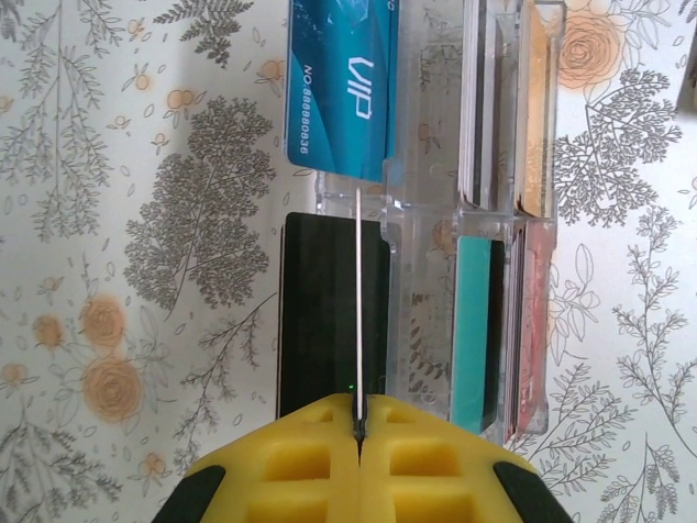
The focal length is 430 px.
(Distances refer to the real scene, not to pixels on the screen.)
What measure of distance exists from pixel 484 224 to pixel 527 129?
0.04 meters

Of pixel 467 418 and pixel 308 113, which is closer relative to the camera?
pixel 308 113

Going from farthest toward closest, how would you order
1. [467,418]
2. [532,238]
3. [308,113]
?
[532,238] → [467,418] → [308,113]

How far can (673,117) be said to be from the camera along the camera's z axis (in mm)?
212

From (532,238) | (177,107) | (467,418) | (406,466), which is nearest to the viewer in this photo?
(406,466)

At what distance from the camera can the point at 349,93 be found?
0.14 metres

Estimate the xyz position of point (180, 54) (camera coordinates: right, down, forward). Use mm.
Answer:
(-99, -122, 251)

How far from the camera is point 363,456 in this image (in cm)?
6.6

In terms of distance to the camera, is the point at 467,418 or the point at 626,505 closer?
the point at 467,418

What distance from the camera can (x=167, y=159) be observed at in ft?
0.83

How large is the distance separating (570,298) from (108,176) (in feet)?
0.90

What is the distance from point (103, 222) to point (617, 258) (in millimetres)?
291

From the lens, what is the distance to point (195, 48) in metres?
0.25

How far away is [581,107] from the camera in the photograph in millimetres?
219

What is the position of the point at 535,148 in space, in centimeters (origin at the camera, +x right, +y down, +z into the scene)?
(8.2, -4.9, 18.7)

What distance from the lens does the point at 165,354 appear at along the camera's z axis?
0.837 ft

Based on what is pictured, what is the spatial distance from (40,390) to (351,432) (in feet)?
0.92

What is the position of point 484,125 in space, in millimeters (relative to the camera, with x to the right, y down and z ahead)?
(55, -55, 171)

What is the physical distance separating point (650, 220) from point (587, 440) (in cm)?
11.8

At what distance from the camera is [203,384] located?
0.25 meters

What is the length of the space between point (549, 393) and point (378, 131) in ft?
0.54

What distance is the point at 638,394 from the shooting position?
0.22 meters
